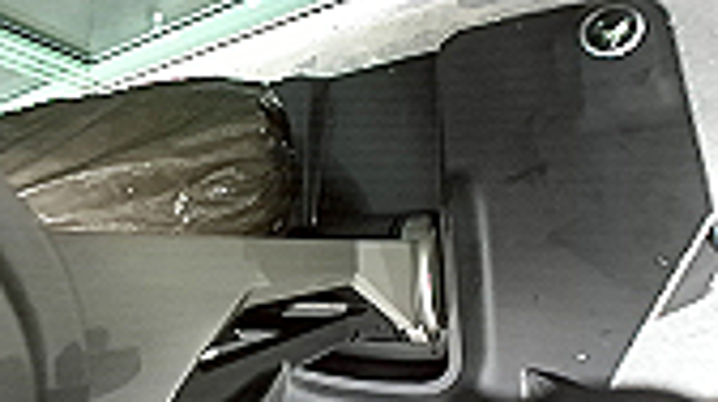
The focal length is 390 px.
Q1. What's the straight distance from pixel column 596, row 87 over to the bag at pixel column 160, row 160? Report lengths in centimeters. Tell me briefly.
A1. Around 41.2 centimetres, point to point.

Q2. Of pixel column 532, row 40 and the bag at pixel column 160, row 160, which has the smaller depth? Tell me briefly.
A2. The nearer one is the bag at pixel column 160, row 160.

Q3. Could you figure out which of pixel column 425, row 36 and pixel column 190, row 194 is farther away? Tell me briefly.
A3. Probably pixel column 425, row 36.

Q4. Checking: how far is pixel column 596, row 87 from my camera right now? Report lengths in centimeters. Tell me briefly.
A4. I'd say 37.9 centimetres.

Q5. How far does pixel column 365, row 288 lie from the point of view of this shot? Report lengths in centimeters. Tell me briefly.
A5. I'd estimate 27.9 centimetres.

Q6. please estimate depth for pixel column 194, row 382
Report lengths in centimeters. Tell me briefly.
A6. About 15.7 centimetres from the camera.

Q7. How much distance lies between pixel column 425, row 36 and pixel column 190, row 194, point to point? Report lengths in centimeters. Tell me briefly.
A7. The distance is about 57.8 centimetres.

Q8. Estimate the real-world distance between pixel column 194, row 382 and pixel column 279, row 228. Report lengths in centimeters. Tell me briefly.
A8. Looks like 23.0 centimetres.

